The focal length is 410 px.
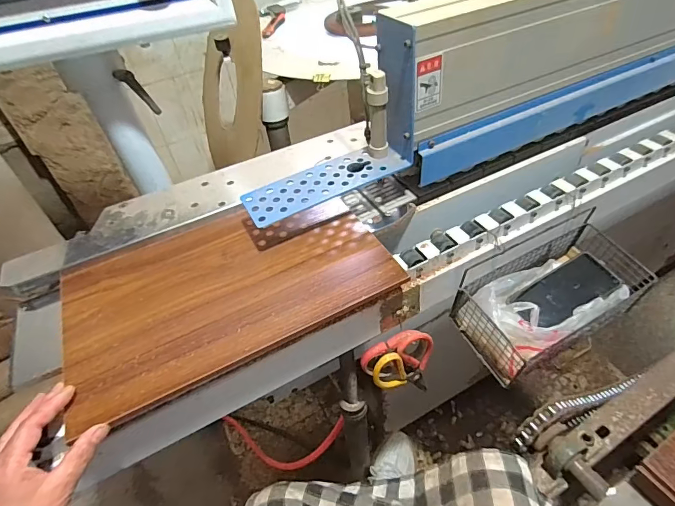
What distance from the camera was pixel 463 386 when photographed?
3.881ft

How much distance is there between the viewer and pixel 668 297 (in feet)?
5.090

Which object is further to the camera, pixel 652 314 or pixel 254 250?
pixel 652 314

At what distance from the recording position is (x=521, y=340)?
56.8 cm

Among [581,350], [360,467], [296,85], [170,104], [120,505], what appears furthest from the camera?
[170,104]

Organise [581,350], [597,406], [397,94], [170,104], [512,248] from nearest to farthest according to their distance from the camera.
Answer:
1. [397,94]
2. [512,248]
3. [597,406]
4. [581,350]
5. [170,104]

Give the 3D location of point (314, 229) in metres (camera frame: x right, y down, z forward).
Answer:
(-0.032, -0.034, 0.586)

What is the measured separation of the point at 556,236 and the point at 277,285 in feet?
1.440

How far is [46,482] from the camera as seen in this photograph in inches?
14.45

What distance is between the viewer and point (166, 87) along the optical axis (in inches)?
78.11

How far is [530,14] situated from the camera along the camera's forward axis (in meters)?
0.520

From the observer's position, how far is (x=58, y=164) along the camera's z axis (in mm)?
1772

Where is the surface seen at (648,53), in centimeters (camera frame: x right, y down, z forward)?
(52.2, -33.5, 66.9)

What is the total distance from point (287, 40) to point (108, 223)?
0.815 metres

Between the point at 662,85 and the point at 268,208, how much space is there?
77.2 cm

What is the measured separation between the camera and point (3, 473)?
35.5 centimetres

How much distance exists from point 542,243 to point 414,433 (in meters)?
0.879

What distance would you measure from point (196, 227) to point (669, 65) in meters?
0.861

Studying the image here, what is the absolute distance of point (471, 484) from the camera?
52.1 cm

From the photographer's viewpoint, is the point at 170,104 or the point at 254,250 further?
the point at 170,104

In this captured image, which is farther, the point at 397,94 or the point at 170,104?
the point at 170,104

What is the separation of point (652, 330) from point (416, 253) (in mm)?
1425

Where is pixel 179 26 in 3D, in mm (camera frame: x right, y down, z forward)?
(-210, -303, 556)
